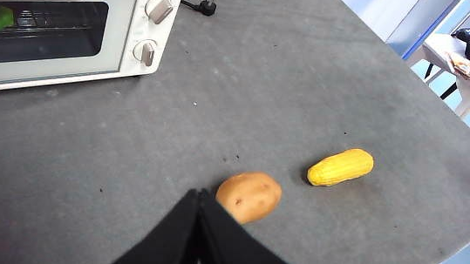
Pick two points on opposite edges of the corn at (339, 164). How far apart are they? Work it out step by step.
Real size ≈ 4.2 cm
Endpoints: (336, 154), (344, 181)
Apparent size = √((344 - 336)² + (181 - 154)²) = 28 px
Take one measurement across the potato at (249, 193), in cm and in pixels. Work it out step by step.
Real size ≈ 6.4 cm
Endpoints: (232, 176), (268, 213)
Apparent size = √((268 - 232)² + (213 - 176)²) = 52 px
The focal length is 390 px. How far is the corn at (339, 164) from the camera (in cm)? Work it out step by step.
Depth = focal length · real size / apparent size = 390 · 4.2 / 28 = 58.5 cm
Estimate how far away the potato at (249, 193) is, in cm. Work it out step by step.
Depth = focal length · real size / apparent size = 390 · 6.4 / 52 = 48.0 cm
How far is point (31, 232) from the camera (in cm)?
43.2
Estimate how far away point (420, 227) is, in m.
0.63
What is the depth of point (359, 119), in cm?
76.3
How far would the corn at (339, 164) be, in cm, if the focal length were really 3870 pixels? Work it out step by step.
Depth = focal length · real size / apparent size = 3870 · 4.2 / 28 = 580.5 cm
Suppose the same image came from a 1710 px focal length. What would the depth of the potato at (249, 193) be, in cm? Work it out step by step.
Depth = focal length · real size / apparent size = 1710 · 6.4 / 52 = 210.5 cm
